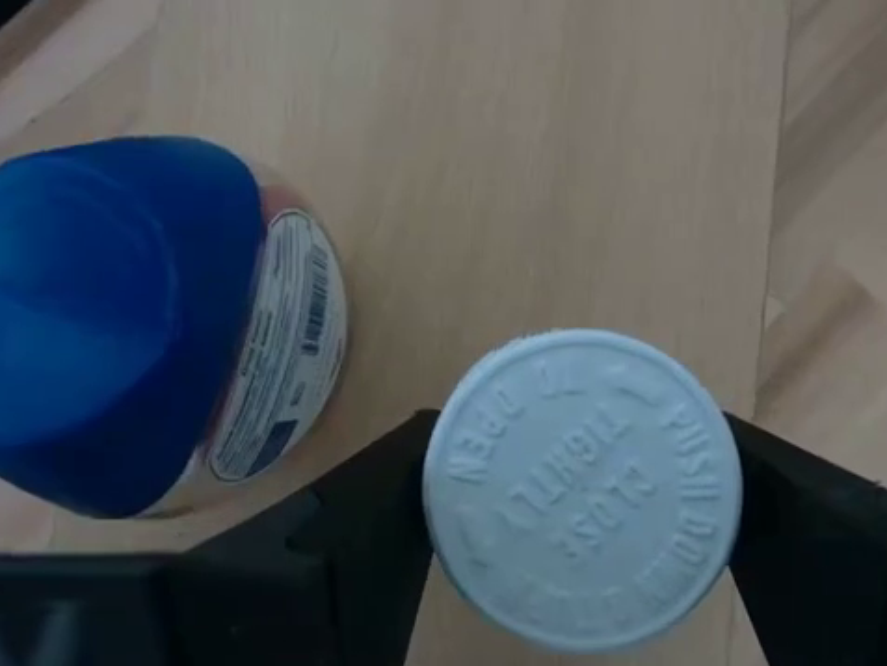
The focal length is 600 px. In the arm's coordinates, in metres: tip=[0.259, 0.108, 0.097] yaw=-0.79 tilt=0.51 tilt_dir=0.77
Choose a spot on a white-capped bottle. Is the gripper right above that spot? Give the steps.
White-capped bottle: pixel (581, 488)
Where the gripper would land: (580, 444)
Offset right in the picture ≈ -0.003 m
Offset up in the picture ≈ -0.006 m
Picture right, in the arm's axes = (cos(yaw), sin(yaw)) = (cos(-0.79), sin(-0.79)) = (0.704, -0.710)
Picture up, in the arm's axes = (-sin(yaw), cos(yaw)) = (0.710, 0.704)
Move = offset right × picture right + offset up × picture up = -0.003 × (0.704, -0.710) + (-0.006) × (0.710, 0.704) = (-0.006, -0.002) m
New position = tip + move = (0.259, 0.108) + (-0.006, -0.002) = (0.253, 0.106) m
Distance to move = √((-0.006)² + (-0.002)²) = 0.006 m
Lined up (within 0.02 m)? 0.006 < 0.02, so yes
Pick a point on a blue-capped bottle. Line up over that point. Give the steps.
Blue-capped bottle: pixel (86, 326)
Where the gripper would land: (580, 444)
Offset right in the picture ≈ -0.074 m
Offset up in the picture ≈ 0.017 m
Picture right, in the arm's axes = (cos(yaw), sin(yaw)) = (cos(-0.79), sin(-0.79)) = (0.704, -0.710)
Picture up, in the arm's axes = (-sin(yaw), cos(yaw)) = (0.710, 0.704)
Move = offset right × picture right + offset up × picture up = -0.074 × (0.704, -0.710) + 0.017 × (0.710, 0.704) = (-0.040, 0.065) m
New position = tip + move = (0.259, 0.108) + (-0.040, 0.065) = (0.219, 0.173) m
Distance to move = √((-0.040)² + 0.065²) = 0.076 m
Lined up before the move (within 0.02 m)? 0.076 ≥ 0.02, so no
